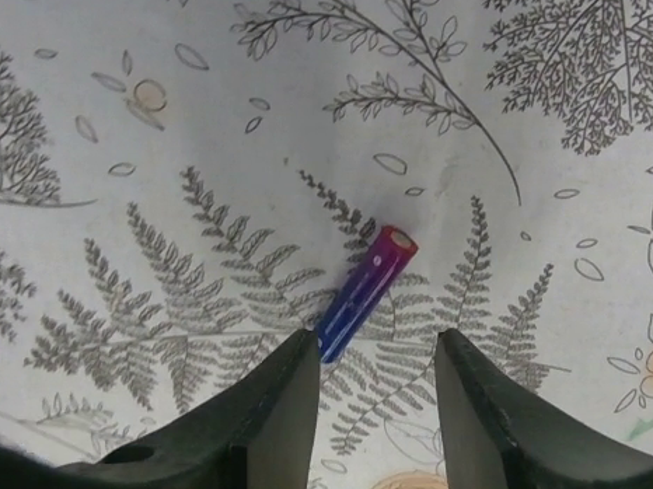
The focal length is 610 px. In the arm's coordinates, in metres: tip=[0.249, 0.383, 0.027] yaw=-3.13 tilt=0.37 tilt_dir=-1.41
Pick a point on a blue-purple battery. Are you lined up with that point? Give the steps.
Blue-purple battery: pixel (393, 248)
Spot straight below the gripper: (380, 307)
Gap right in the image ≈ 0.003 m
Gap up in the image ≈ 0.019 m
Image right, in the arm's axes = (cos(yaw), sin(yaw)) = (cos(-3.13), sin(-3.13)) = (-1.000, -0.012)
Image up, in the arm's axes = (-sin(yaw), cos(yaw)) = (0.012, -1.000)
Move = gap right × image right + gap up × image up = 0.003 × (-1.000, -0.012) + 0.019 × (0.012, -1.000) = (-0.003, -0.019) m
Goal = tip + move = (0.249, 0.383) + (-0.003, -0.019) = (0.246, 0.364) m
Distance to move = √((-0.003)² + (-0.019)²) = 0.019 m
Lined up (within 0.02 m)? 0.019 < 0.02, so yes
